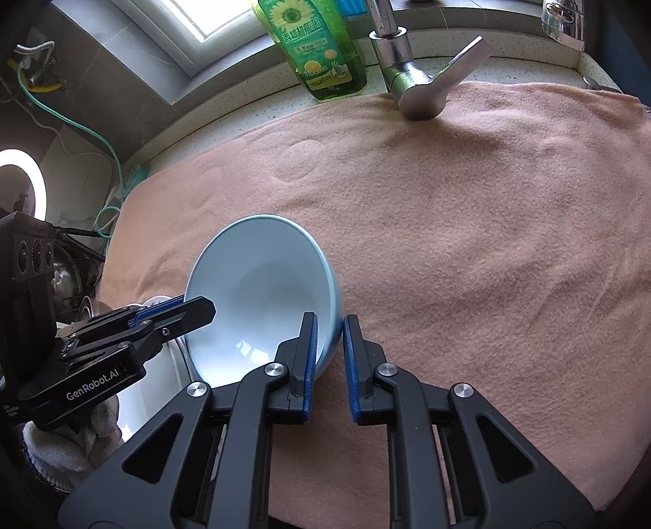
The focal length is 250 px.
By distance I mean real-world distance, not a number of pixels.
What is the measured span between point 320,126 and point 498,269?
211 millimetres

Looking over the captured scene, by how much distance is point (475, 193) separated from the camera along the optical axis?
153 mm

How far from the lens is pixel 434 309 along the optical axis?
144 mm

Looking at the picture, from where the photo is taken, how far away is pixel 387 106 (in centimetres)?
20.7

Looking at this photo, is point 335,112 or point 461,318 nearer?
point 461,318

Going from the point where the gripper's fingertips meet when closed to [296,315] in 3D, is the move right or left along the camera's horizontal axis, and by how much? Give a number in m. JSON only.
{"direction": "left", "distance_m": 0.020}

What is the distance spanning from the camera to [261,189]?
0.233 m

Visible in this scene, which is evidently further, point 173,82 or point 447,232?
point 173,82

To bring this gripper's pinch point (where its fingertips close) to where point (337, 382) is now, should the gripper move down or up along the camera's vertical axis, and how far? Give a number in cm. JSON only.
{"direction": "down", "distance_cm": 4.7}

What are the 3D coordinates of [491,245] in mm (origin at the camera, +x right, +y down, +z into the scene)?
(108, -8, 139)

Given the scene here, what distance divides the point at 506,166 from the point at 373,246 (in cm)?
12.5

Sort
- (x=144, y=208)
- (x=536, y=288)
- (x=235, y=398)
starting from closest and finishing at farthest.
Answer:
(x=235, y=398) → (x=536, y=288) → (x=144, y=208)

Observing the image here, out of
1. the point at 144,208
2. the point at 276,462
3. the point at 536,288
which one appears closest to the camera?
the point at 536,288

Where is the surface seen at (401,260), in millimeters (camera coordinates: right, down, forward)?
(49, 2, 161)

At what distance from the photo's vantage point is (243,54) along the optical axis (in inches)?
12.47

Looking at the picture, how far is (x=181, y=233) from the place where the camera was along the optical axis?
0.886 ft

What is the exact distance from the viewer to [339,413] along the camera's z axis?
144 mm

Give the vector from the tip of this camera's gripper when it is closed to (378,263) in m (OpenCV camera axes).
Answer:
(0.034, -0.032, 0.037)

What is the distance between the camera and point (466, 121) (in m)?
0.167

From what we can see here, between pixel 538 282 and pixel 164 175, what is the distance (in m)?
0.511

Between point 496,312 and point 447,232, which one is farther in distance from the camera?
point 447,232

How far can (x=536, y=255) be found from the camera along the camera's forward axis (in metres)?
0.123

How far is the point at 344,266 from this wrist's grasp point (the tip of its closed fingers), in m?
0.056

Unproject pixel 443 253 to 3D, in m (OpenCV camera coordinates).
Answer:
(0.076, -0.003, 0.151)

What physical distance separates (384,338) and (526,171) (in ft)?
0.545

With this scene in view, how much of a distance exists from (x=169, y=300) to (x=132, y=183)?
53.2cm

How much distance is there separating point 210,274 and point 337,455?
154mm
